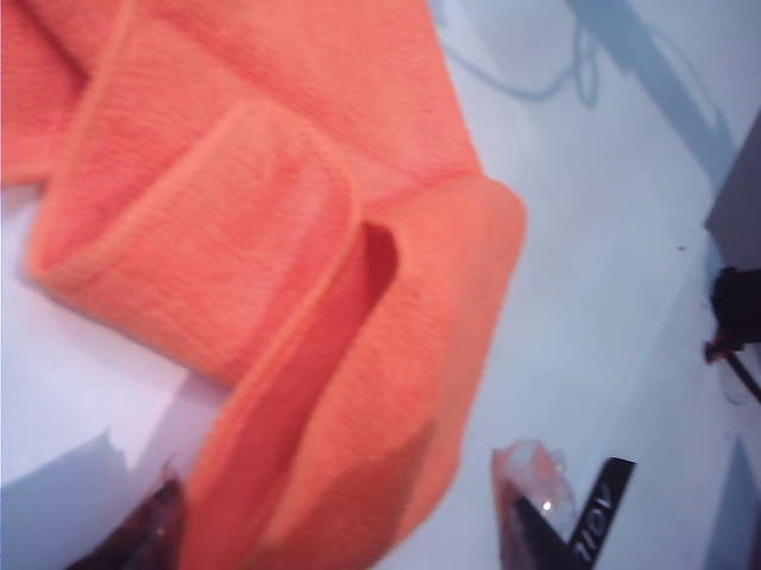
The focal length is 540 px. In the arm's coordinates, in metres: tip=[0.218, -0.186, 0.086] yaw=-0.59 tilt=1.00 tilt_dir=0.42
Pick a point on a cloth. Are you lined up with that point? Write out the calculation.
Cloth: at (270, 204)
Spot straight below the gripper: (278, 492)
Gap right in the image ≈ -0.002 m
Gap up in the image ≈ 0.067 m
Image right, in the arm's axes = (cos(yaw), sin(yaw)) = (cos(-0.59), sin(-0.59)) = (0.831, -0.556)
Image up, in the arm's axes = (-sin(yaw), cos(yaw)) = (0.556, 0.831)
Move = gap right × image right + gap up × image up = -0.002 × (0.831, -0.556) + 0.067 × (0.556, 0.831) = (0.036, 0.057) m
New position = tip + move = (0.218, -0.186) + (0.036, 0.057) = (0.254, -0.129) m
Distance to move = √(0.036² + 0.057²) = 0.067 m
Lined up (within 0.02 m)? 0.067 ≥ 0.02, so no
